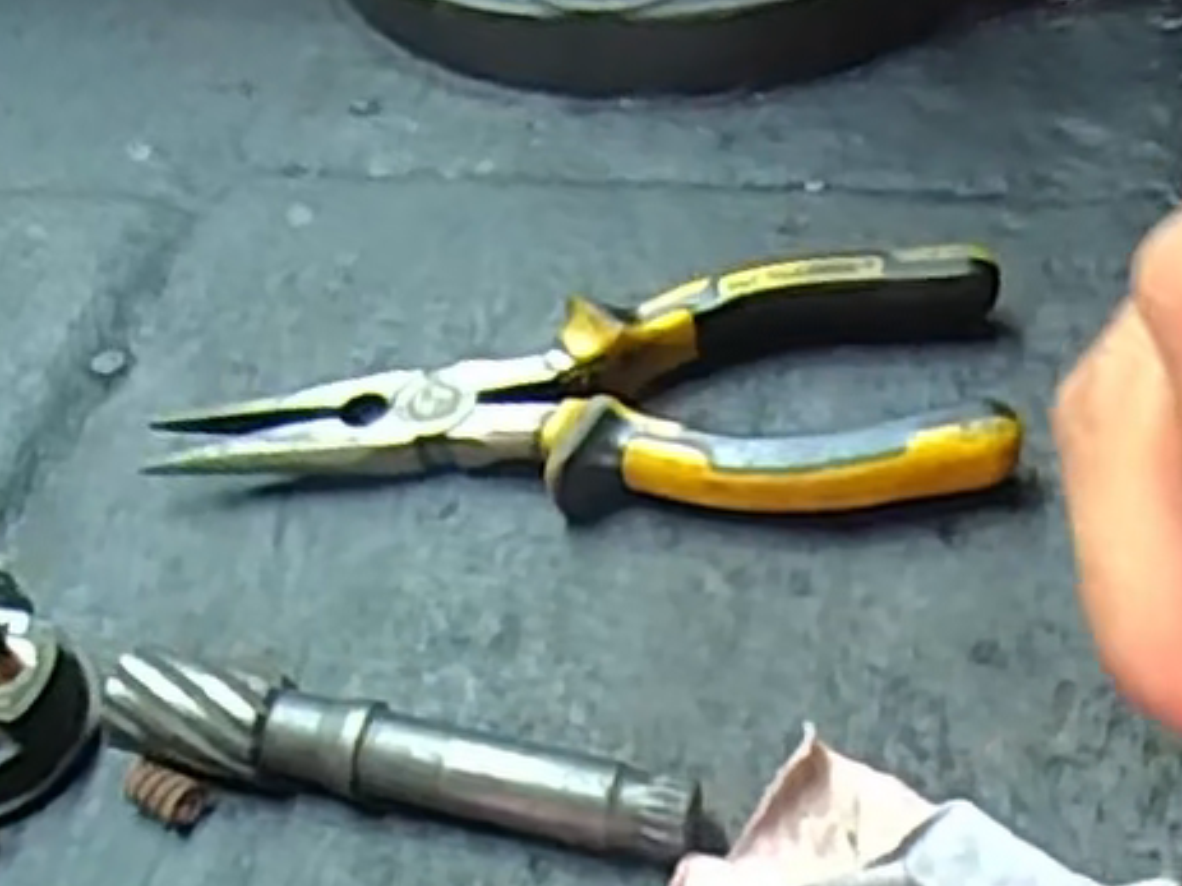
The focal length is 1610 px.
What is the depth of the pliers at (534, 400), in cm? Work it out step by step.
Opposite edges: (154, 422), (993, 332)
Real span parallel to the image plane ≈ 18.8 cm
Span in the image = sqrt((993 - 154)^2 + (422 - 332)^2) = 844 px
Distance from the camera = focal length * real span / span in the image = 1610 * 18.8 / 844 = 35.9 cm
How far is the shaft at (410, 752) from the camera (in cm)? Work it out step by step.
Opposite edges: (99, 699), (714, 843)
Real span parallel to the image plane ≈ 12.2 cm
Span in the image = sqrt((714 - 99)^2 + (843 - 699)^2) = 632 px
Distance from the camera = focal length * real span / span in the image = 1610 * 12.2 / 632 = 31.1 cm
